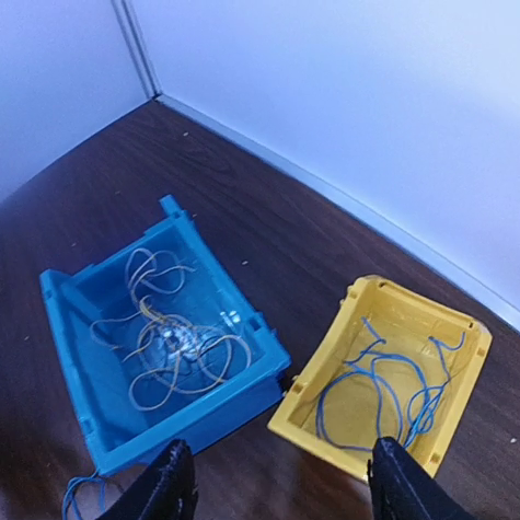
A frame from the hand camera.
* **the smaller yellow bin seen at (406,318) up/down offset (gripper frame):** 4 in down
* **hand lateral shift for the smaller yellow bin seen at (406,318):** 5 in to the right
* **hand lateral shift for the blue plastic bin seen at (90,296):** 8 in to the left
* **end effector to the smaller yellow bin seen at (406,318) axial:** 9 in
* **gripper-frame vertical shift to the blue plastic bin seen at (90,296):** 4 in down
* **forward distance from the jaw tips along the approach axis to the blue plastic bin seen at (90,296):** 11 in
